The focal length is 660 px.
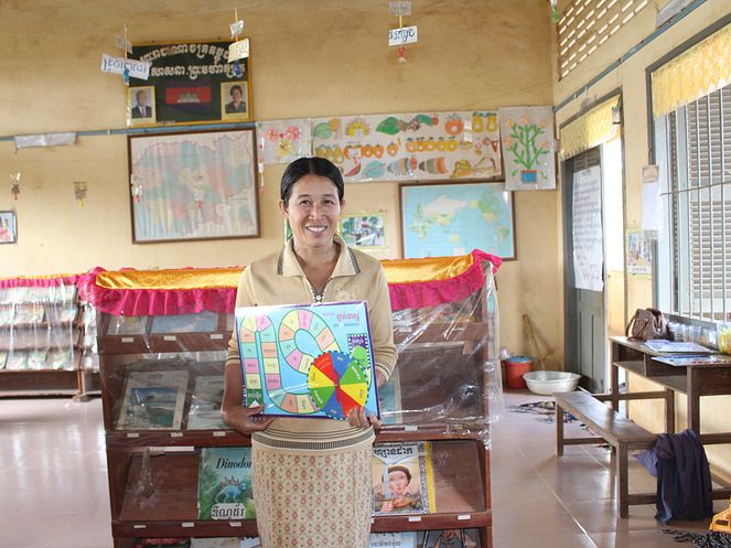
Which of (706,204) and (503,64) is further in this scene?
(503,64)

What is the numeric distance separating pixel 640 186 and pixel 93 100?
562 centimetres

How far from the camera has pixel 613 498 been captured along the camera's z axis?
12.3 feet

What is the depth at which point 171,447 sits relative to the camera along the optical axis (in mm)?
2983

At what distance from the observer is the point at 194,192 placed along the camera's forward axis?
6.99 metres

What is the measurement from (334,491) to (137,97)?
6.32 metres

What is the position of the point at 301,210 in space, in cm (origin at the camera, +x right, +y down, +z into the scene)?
(-17, -17, 176)

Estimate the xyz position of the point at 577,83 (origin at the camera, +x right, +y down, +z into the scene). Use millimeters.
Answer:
(1993, -1796, 6198)

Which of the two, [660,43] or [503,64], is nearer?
[660,43]

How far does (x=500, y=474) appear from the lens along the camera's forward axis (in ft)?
13.8

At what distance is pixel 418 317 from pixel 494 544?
1.28m

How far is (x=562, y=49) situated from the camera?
6.66 m

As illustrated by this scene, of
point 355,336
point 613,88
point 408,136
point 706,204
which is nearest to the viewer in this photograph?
point 355,336

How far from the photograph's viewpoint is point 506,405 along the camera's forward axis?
6021 mm

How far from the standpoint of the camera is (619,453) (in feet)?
11.4

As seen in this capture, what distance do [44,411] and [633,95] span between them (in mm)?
5971

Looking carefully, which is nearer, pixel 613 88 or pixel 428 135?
pixel 613 88

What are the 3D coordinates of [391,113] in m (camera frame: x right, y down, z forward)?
(0.28, -1.71, 6.95)

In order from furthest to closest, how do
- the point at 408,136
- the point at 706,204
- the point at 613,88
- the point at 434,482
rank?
the point at 408,136 → the point at 613,88 → the point at 706,204 → the point at 434,482

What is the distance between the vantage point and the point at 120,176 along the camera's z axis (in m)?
7.12

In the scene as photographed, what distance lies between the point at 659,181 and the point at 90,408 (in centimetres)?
547

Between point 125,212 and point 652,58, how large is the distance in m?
5.34

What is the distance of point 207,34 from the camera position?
7.00m
